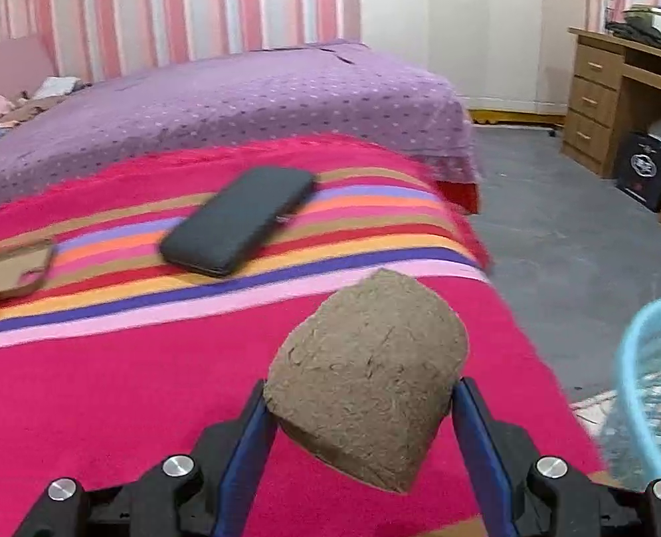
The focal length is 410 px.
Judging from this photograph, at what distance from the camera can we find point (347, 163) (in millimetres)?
427

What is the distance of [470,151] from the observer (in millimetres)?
1026

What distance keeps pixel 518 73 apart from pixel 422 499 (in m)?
2.776

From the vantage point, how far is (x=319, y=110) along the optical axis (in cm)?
96.6

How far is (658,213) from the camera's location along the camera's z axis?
1419mm

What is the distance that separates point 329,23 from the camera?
2.540 meters

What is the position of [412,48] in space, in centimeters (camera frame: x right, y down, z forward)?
(46.0, -130.4, 213.9)

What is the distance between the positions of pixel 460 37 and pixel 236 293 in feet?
8.110

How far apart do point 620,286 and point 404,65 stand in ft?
3.295

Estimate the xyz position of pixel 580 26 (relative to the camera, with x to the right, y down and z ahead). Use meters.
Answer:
(1.659, -1.696, 2.059)

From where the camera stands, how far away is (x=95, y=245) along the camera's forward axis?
0.345 m

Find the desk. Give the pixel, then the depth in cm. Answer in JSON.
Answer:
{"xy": [656, 76], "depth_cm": 119.6}

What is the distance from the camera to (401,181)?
0.403 meters

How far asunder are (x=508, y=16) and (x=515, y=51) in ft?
0.789

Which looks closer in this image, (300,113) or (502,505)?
(502,505)

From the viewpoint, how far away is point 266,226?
32.5 cm

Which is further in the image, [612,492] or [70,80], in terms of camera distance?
[70,80]

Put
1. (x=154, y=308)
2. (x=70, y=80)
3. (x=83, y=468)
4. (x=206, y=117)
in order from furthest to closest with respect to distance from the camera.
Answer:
(x=70, y=80)
(x=206, y=117)
(x=154, y=308)
(x=83, y=468)
